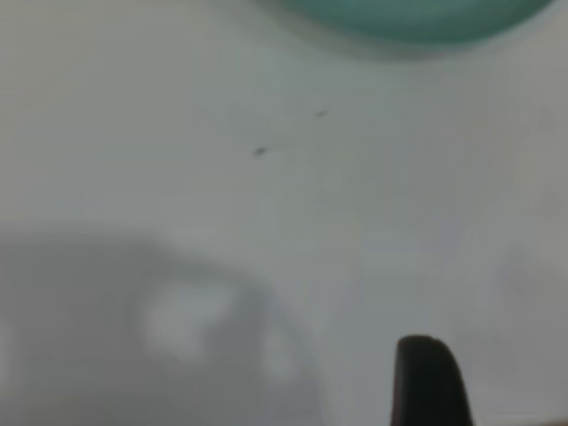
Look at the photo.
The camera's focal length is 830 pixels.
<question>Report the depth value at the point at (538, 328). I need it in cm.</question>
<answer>Looking through the camera, the point at (538, 328) is about 39 cm away.</answer>
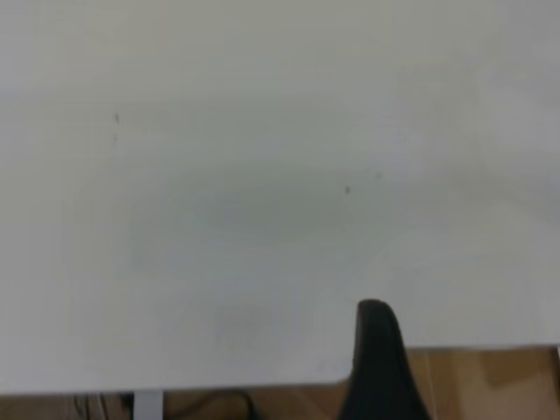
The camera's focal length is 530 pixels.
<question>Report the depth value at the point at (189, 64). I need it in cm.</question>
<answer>Looking through the camera, the point at (189, 64) is about 50 cm away.</answer>
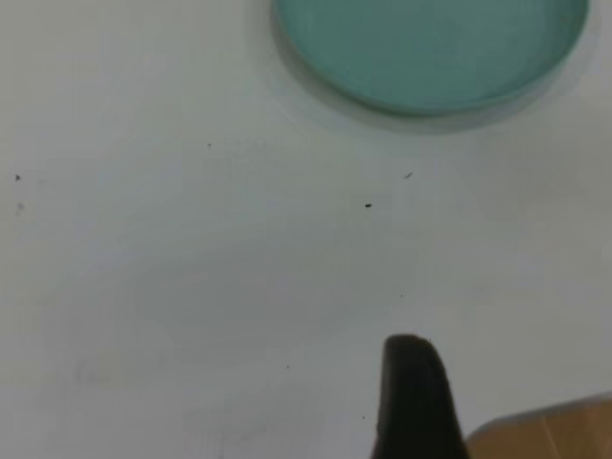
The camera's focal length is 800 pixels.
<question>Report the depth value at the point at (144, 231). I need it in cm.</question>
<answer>Looking through the camera, the point at (144, 231) is about 47 cm away.</answer>
